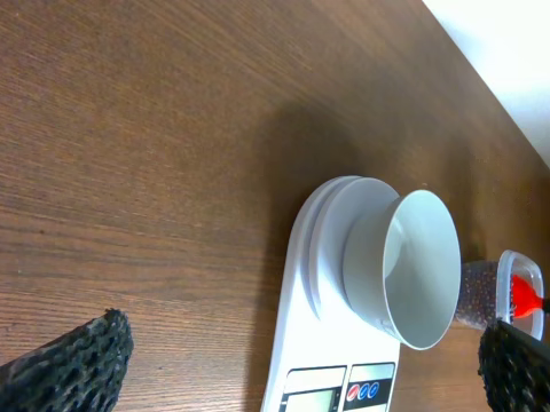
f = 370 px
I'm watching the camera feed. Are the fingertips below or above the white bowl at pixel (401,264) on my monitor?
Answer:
Below.
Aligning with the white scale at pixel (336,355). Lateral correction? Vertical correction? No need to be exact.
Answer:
Right: 19mm, down: 166mm.
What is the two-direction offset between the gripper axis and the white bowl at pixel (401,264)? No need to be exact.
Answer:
Right: 80mm, down: 122mm.
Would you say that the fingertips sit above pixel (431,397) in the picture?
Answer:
Yes.
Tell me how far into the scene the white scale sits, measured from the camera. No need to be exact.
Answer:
Roughly 298mm.
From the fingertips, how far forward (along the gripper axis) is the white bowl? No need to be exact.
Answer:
Roughly 206mm.
